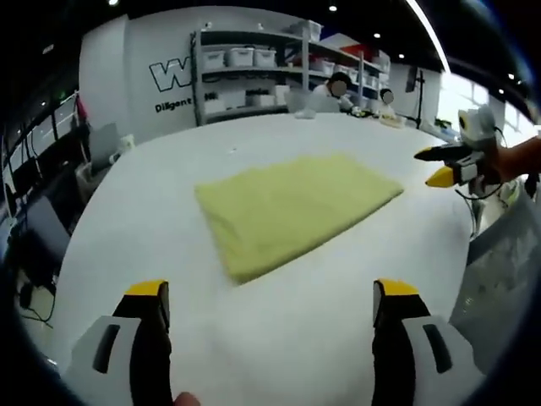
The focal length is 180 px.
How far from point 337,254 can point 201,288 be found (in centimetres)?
15.8

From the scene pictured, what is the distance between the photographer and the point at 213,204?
0.281 meters

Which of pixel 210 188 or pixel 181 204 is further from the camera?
pixel 210 188

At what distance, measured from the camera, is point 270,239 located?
219 millimetres

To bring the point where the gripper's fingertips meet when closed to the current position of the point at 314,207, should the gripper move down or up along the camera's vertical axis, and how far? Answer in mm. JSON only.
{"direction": "up", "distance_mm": 43}

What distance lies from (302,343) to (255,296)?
0.214 feet

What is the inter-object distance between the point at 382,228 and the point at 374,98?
4.575 metres

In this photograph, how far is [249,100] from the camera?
233.4 centimetres

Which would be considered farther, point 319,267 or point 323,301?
point 319,267

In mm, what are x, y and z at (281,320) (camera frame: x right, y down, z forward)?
(7, 106, 136)

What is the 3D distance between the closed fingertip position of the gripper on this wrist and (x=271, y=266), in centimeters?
6.5

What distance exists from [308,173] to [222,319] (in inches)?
11.98

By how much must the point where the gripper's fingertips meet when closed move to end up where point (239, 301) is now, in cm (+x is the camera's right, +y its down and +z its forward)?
(-3.1, 4.5, 2.9)

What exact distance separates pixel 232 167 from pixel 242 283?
29.3 centimetres

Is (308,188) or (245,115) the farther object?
(245,115)

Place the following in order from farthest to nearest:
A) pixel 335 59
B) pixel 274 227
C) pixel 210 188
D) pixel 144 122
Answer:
pixel 335 59 > pixel 144 122 > pixel 210 188 > pixel 274 227

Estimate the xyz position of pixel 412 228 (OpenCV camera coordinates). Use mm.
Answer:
(218, 41, 220)

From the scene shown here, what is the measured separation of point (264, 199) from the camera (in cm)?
28.7

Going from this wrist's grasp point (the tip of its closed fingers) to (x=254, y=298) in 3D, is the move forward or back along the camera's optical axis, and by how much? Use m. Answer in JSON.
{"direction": "forward", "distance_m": 0.032}

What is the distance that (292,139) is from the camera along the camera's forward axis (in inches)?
23.26

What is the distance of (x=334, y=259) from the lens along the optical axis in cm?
19.2

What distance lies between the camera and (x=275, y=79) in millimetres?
2542

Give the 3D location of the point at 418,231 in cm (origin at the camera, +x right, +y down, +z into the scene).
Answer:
(22.9, 4.6, 21.3)

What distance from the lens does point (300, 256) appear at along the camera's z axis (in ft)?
0.650

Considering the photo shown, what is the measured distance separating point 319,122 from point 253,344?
1012 millimetres

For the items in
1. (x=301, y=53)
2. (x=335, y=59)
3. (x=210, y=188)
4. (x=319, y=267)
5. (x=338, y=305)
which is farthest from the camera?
(x=335, y=59)

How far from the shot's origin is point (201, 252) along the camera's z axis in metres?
0.202
